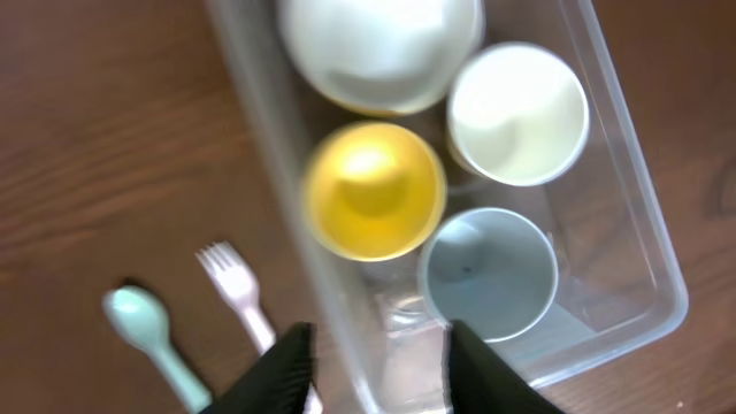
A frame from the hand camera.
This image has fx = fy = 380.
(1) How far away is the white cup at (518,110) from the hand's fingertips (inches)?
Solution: ~8.4 inches
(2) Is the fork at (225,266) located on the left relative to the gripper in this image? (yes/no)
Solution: yes
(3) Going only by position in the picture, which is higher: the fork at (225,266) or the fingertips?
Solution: the fork at (225,266)
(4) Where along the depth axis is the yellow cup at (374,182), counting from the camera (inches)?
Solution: ~8.9 inches
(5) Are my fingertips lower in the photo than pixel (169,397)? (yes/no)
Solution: no
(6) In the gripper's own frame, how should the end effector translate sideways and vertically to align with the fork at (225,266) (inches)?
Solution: left: 4.6 inches, down: 4.0 inches
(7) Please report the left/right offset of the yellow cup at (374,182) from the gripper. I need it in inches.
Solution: right: 0.1 inches
